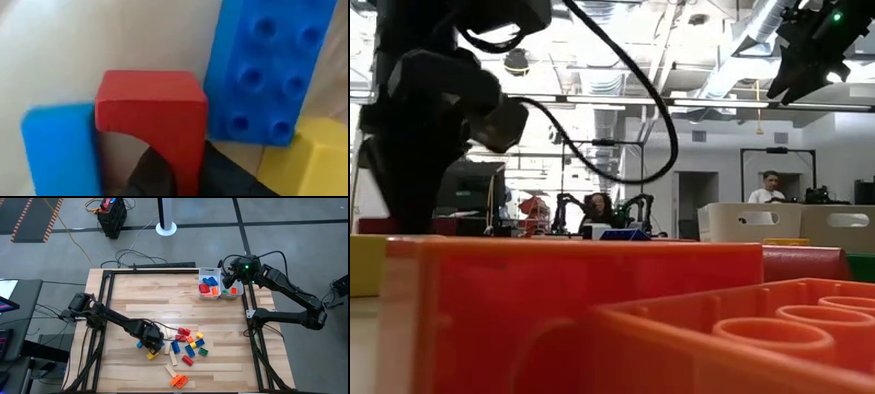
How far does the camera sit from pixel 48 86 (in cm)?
11.2

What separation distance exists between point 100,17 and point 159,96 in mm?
43

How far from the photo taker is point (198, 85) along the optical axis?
0.10m

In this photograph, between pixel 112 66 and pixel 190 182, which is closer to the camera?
pixel 190 182

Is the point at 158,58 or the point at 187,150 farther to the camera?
the point at 158,58

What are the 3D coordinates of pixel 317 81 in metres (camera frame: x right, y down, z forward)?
(0.060, -0.007, 0.134)

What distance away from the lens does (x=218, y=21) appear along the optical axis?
11.7 centimetres

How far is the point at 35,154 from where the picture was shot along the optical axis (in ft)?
0.33

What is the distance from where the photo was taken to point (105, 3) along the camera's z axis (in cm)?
10.7

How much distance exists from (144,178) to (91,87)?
5.1cm

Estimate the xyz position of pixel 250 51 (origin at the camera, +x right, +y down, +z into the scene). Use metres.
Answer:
(0.024, -0.015, 0.101)

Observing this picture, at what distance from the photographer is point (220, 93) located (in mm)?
105

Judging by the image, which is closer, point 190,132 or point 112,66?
point 190,132

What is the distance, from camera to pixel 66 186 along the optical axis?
10.3 cm

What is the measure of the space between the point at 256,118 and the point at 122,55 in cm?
5.3

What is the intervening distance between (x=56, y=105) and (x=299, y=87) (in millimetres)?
88

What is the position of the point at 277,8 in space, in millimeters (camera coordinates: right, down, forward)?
(32, -28, 99)

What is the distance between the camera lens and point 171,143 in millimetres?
85

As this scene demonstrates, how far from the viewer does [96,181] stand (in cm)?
10.4

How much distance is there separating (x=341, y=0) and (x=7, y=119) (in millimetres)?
135

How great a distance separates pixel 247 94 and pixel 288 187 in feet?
0.14
